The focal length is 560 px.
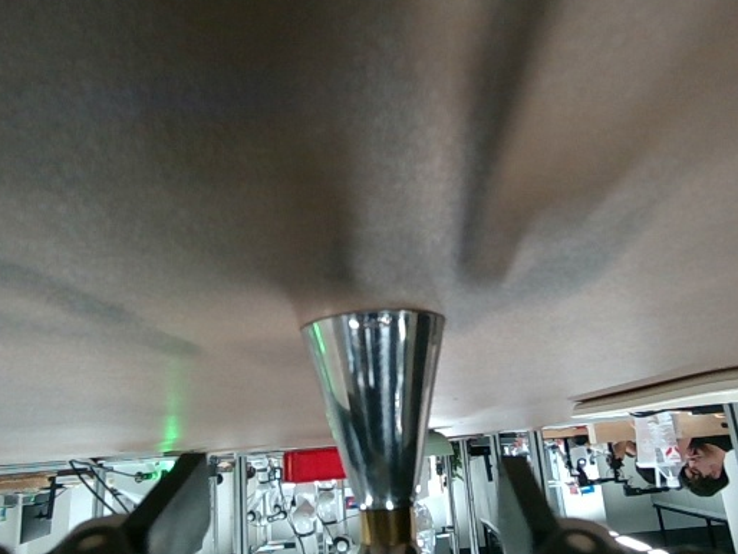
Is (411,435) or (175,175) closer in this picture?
(175,175)

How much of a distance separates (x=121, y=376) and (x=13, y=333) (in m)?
0.08

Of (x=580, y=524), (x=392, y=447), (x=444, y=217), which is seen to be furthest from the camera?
(x=392, y=447)

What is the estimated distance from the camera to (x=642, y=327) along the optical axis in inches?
7.55

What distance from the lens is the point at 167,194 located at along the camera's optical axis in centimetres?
7.3

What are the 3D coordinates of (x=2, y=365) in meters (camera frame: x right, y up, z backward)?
(-0.112, -0.027, -0.171)

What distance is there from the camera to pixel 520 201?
0.272ft

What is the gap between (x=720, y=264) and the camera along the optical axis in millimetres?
123

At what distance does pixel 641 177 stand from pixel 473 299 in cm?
6.2

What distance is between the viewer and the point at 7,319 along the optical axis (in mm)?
123

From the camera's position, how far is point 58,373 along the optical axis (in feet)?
0.63

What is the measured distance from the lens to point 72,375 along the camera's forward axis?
0.647 ft

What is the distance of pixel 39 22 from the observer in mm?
45

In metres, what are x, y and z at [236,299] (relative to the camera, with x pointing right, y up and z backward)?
(-0.029, -0.005, -0.121)

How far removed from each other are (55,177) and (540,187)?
0.205ft

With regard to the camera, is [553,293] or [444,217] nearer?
[444,217]

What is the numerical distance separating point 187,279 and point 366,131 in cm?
5.8

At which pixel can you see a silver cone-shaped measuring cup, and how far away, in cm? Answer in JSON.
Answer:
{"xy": [376, 379], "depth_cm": 14.0}
